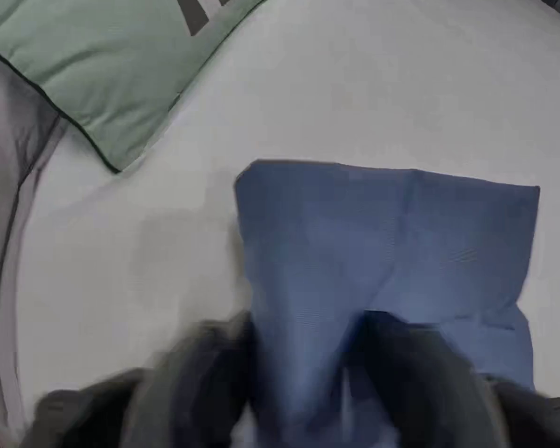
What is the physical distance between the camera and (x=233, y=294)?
0.564 feet

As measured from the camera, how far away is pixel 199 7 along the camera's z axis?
17.4cm

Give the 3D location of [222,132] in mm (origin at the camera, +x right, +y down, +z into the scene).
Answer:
(-49, -74, 210)

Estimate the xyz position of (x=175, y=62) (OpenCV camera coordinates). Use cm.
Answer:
(-9.0, -12.7, 18.2)

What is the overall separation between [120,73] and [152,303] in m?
0.166

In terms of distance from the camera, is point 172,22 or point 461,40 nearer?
point 172,22

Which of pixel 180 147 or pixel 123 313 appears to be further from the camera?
pixel 180 147

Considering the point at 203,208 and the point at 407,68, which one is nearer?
the point at 203,208

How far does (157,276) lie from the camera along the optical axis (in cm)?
17.4

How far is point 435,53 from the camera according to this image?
244 millimetres

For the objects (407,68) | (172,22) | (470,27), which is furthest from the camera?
(470,27)

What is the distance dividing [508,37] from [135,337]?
66.2 centimetres

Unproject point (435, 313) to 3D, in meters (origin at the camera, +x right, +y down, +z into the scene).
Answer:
(0.097, 0.060, 0.146)

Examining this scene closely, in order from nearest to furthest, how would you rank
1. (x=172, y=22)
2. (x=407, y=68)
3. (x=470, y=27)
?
(x=172, y=22)
(x=407, y=68)
(x=470, y=27)

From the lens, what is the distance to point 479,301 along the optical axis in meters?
0.151

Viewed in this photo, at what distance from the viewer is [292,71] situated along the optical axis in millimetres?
231

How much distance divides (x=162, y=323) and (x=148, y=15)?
0.224 meters

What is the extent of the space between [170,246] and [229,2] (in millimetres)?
225

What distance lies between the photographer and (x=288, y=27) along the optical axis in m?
0.255

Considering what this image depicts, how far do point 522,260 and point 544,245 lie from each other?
0.167 ft

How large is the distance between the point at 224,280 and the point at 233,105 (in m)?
0.146

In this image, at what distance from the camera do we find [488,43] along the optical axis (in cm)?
26.3

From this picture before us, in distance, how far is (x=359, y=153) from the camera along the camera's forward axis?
0.202m
